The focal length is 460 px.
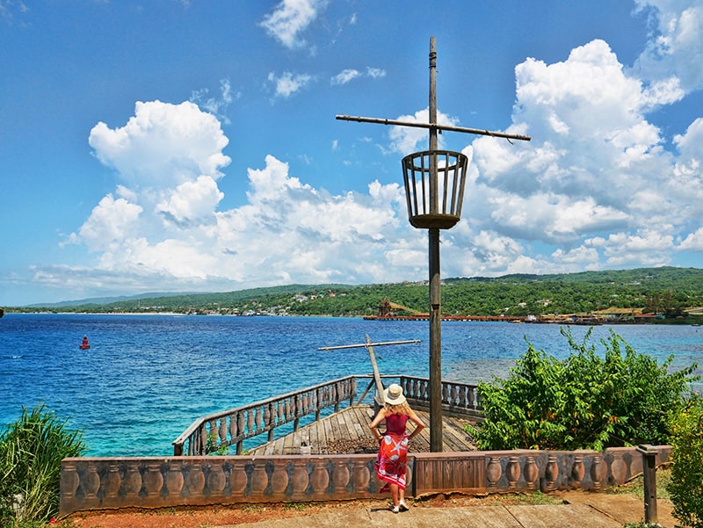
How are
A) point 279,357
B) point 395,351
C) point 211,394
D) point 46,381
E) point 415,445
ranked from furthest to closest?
1. point 395,351
2. point 279,357
3. point 46,381
4. point 211,394
5. point 415,445

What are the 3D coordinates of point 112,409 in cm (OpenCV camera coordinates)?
(-1570, 956, 3012)

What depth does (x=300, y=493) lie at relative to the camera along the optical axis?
6.22m

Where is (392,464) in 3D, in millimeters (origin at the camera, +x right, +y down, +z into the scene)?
(531, 2602, 5969)

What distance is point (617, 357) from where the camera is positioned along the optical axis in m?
8.38

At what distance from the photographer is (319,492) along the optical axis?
6254mm

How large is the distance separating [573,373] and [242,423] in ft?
26.0

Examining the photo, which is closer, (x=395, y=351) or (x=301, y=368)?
(x=301, y=368)

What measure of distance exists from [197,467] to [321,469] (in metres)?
1.64

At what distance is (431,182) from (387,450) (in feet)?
13.5

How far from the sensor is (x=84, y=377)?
4478cm

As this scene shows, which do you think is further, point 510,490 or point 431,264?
point 431,264

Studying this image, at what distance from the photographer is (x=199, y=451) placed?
962 centimetres

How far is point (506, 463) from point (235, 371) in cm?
4478

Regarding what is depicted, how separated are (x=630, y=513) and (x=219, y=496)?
17.1ft

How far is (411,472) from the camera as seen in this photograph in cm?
636

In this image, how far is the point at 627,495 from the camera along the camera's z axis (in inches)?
250

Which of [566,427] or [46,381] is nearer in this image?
[566,427]

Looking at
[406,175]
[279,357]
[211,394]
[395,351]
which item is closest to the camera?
[406,175]

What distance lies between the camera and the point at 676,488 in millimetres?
4395

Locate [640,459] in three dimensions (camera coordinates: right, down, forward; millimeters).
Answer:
(4390, 2966, 6988)

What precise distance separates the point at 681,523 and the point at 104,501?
6.73m

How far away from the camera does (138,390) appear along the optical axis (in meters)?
36.9
